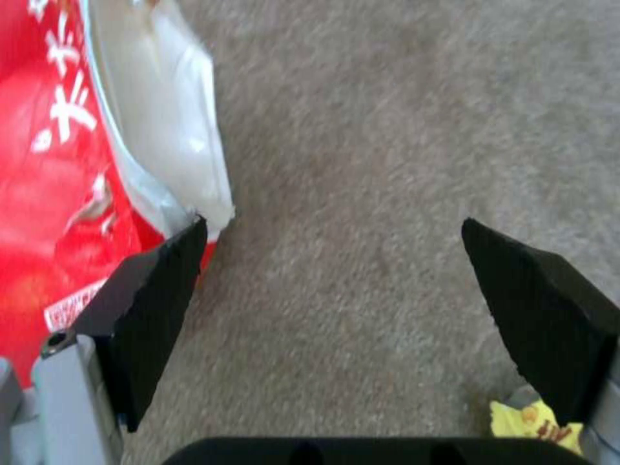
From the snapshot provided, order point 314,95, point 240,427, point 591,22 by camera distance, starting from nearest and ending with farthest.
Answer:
1. point 240,427
2. point 314,95
3. point 591,22

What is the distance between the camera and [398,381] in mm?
163

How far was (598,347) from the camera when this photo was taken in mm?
69

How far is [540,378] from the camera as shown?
0.09 m

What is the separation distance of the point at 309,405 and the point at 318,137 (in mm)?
111

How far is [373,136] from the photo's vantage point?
19.2 centimetres

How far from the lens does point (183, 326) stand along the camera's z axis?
15.4 cm

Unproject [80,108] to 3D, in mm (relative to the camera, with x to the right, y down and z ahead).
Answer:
(-102, -41, 137)

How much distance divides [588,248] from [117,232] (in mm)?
263

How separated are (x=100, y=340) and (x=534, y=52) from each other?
28.4cm

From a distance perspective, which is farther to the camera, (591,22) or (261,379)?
(591,22)

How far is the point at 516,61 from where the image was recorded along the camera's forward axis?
220 millimetres

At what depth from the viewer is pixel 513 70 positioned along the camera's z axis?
0.715 ft

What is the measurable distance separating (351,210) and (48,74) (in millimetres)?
154

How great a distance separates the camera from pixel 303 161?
182 millimetres

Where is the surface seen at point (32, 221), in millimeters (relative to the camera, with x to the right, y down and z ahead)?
(-113, -3, 127)

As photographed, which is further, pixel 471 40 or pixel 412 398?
pixel 471 40

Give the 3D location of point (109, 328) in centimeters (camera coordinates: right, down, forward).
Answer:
(-4.4, 1.6, 6.8)

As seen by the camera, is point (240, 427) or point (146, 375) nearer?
point (146, 375)

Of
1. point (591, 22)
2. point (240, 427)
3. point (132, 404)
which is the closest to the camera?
point (132, 404)

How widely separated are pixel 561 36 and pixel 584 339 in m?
0.24

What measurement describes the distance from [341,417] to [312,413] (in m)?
0.01

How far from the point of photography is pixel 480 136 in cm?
20.2
